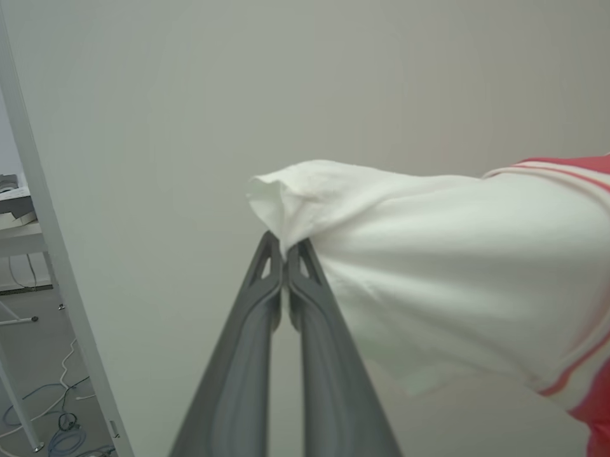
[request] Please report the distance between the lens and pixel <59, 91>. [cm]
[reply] 28.8cm or so.
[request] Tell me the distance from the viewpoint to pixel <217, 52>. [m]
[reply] The camera is 0.296m from pixel <217, 52>.
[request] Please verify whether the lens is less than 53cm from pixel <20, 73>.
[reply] Yes.
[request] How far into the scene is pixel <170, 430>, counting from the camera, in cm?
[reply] Looks like 43.5cm.
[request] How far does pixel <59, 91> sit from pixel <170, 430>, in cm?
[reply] ~46.8cm
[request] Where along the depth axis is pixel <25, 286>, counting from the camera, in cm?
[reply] Depth: 202.6cm.
